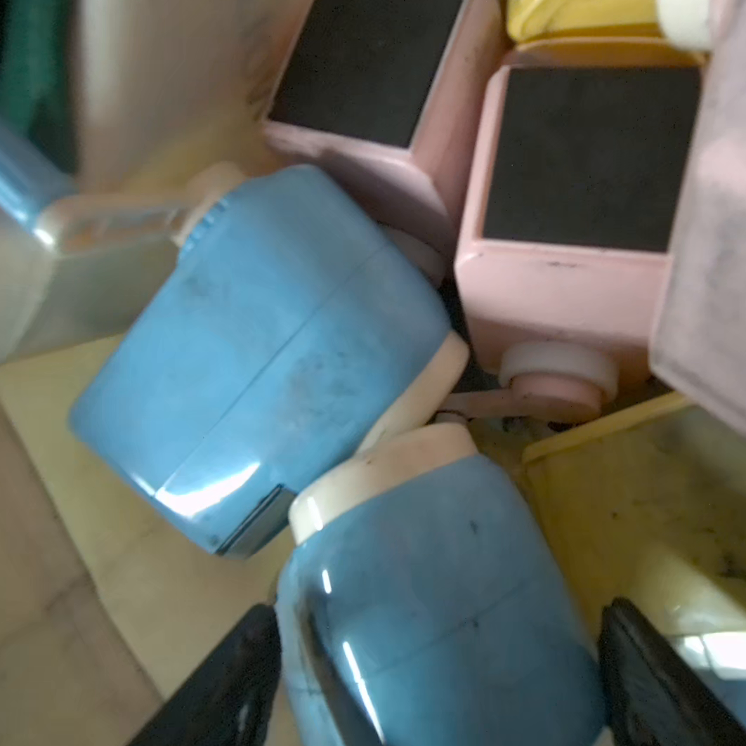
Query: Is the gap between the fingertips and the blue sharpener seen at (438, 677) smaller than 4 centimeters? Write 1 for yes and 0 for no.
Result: 1
